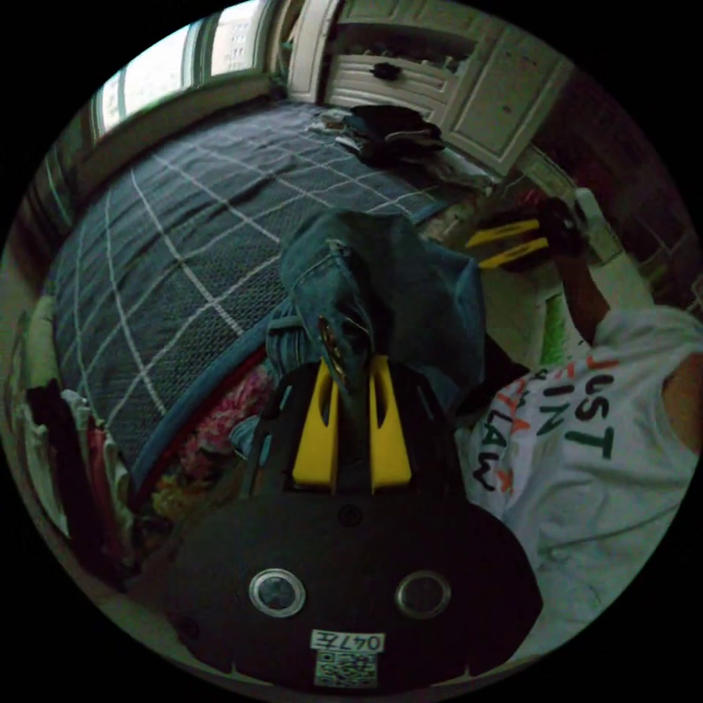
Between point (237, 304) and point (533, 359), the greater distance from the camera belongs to point (533, 359).
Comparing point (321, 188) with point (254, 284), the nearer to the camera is point (254, 284).
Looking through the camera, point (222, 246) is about 13.5 in away.
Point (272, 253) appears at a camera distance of 14.3 in.
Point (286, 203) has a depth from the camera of 16.8 in.
